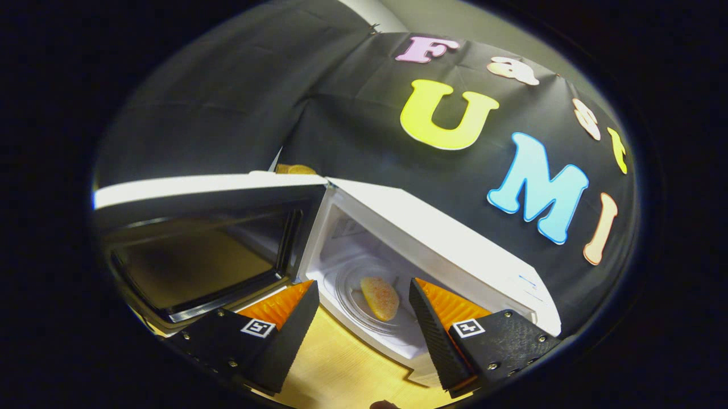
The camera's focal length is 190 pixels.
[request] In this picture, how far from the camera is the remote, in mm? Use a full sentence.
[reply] I can't answer that: there isn't a remote in the photo.
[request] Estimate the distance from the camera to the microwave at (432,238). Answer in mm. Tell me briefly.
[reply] Approximately 203 millimetres.
